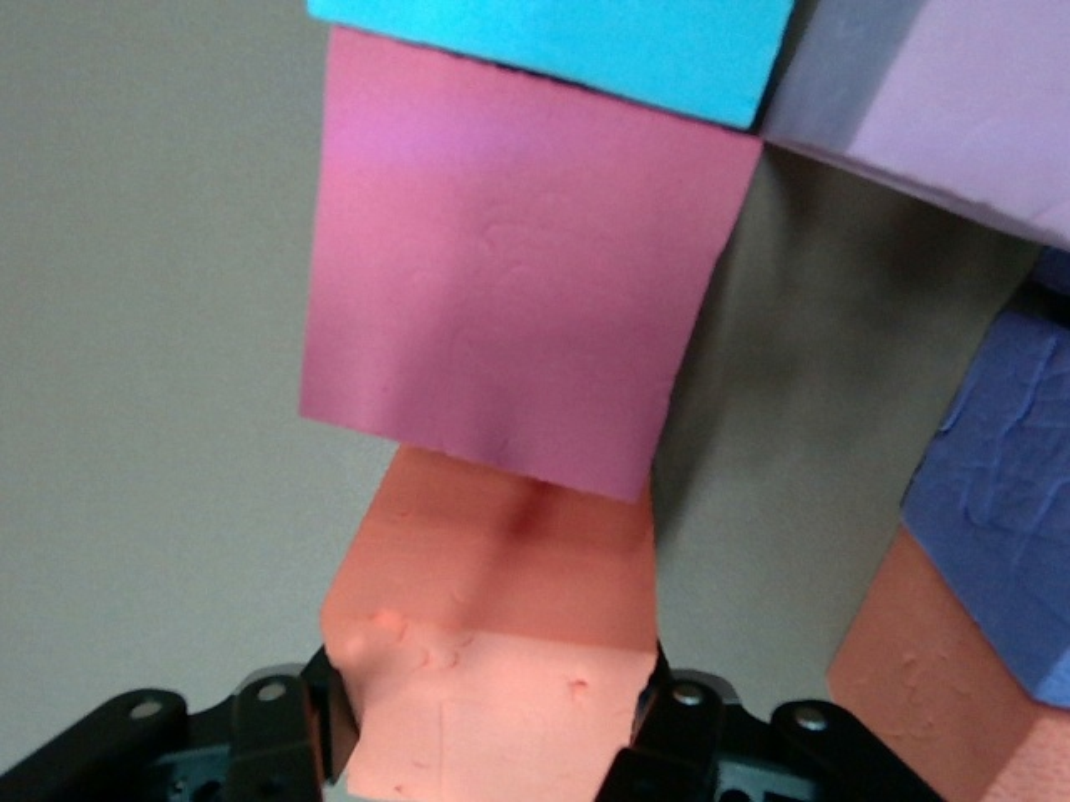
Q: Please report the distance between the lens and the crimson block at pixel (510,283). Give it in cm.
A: about 9.6 centimetres
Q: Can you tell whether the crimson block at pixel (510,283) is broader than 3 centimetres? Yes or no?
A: yes
